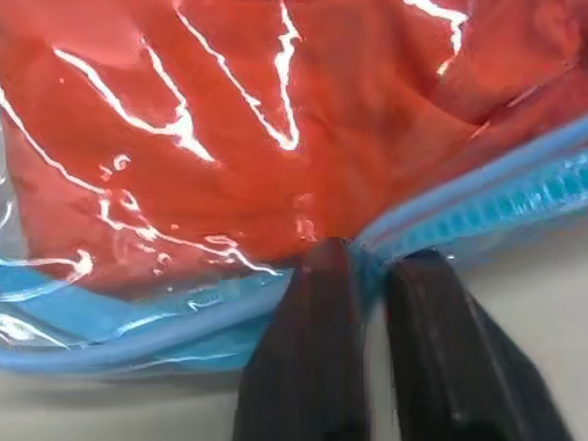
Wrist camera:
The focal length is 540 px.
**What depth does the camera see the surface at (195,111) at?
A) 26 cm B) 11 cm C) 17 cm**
B)

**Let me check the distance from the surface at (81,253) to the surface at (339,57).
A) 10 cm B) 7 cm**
B)

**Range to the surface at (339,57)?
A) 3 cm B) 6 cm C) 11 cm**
C)

